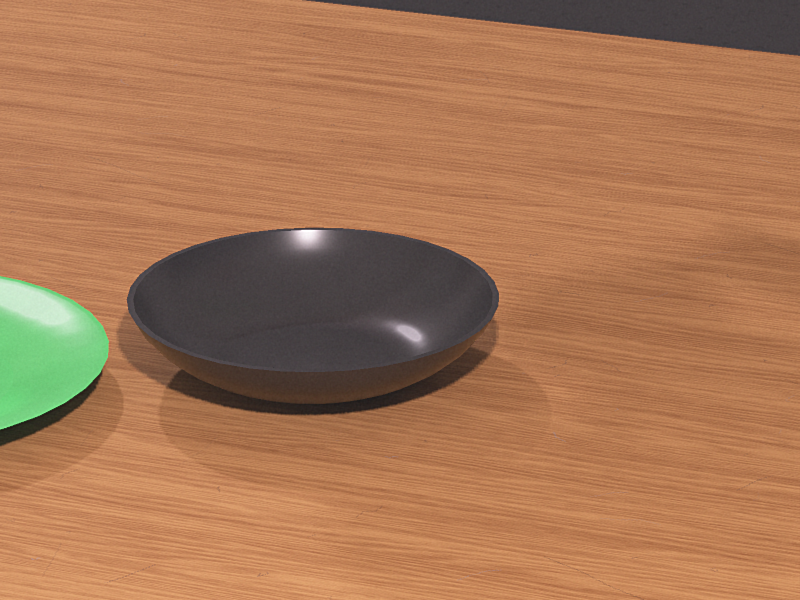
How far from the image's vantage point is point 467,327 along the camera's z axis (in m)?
1.710

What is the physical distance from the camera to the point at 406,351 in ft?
5.655

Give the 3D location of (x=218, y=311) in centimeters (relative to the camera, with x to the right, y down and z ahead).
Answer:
(-8.5, 0.5, 174.8)

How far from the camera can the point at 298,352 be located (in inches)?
67.82

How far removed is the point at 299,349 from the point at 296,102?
0.347 meters

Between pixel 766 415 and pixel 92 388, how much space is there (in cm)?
30.5

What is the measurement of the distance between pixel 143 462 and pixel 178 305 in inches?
5.19

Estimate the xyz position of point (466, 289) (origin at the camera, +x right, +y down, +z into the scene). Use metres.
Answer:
(0.031, -0.005, 1.734)

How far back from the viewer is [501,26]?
216.7cm

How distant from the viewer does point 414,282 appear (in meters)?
1.758

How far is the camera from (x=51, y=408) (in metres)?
1.633

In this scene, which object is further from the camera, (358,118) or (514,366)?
(358,118)

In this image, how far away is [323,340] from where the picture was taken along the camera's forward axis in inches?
68.32

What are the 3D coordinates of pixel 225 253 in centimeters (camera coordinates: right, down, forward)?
(-8.2, -2.2, 176.6)

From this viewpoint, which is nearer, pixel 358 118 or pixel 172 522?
pixel 172 522

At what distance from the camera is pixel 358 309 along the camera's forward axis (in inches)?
69.27

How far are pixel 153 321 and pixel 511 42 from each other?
1.615ft

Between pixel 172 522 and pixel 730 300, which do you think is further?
pixel 730 300

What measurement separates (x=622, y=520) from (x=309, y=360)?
20.8 centimetres

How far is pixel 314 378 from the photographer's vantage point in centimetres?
162.8

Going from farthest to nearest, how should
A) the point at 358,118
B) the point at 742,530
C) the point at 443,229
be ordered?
the point at 358,118
the point at 443,229
the point at 742,530

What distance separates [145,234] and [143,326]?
0.203m

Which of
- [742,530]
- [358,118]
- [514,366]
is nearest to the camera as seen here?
[742,530]
